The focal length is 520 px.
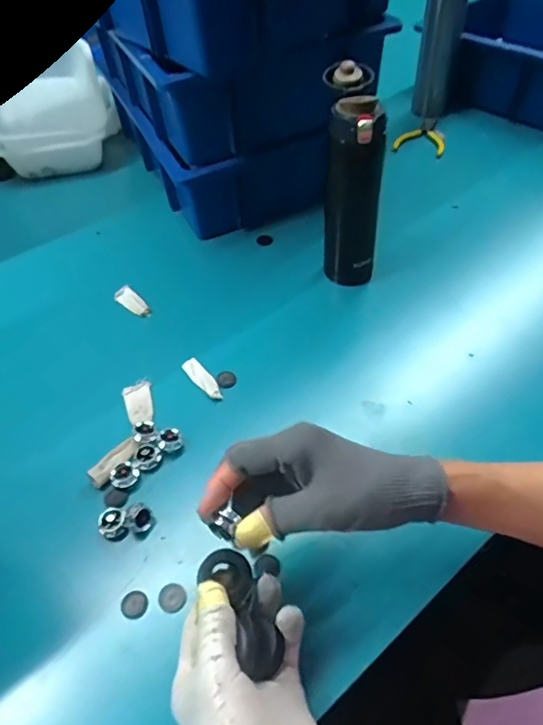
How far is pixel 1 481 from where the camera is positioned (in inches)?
26.11

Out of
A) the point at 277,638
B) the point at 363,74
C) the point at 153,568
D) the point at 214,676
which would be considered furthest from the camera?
the point at 363,74

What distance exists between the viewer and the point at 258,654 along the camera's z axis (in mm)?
348

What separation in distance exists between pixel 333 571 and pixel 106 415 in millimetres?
431

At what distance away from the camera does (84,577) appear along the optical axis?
579mm

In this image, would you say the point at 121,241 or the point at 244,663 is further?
the point at 121,241

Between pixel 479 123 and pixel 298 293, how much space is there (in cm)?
43.2

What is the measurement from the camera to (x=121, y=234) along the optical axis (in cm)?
74.9

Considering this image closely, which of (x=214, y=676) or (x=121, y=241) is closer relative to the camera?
(x=214, y=676)

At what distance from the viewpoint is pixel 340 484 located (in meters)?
0.35

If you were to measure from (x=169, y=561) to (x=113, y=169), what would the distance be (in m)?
0.66

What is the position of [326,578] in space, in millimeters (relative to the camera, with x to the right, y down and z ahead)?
(45, 175, 421)

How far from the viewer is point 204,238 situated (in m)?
0.74

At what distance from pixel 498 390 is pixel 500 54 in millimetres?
974

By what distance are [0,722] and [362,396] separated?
0.94m

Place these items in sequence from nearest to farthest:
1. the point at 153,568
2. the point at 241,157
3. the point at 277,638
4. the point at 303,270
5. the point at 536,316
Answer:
1. the point at 277,638
2. the point at 153,568
3. the point at 241,157
4. the point at 303,270
5. the point at 536,316

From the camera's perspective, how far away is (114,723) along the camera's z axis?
0.38 m

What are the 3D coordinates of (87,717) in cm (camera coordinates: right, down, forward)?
(-13.6, 26.2, 38.3)

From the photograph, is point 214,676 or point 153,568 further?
point 153,568

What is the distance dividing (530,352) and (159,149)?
1181 millimetres

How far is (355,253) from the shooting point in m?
0.61

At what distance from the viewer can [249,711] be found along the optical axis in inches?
11.87

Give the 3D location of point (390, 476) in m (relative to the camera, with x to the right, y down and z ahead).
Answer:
(0.081, 0.078, 0.354)
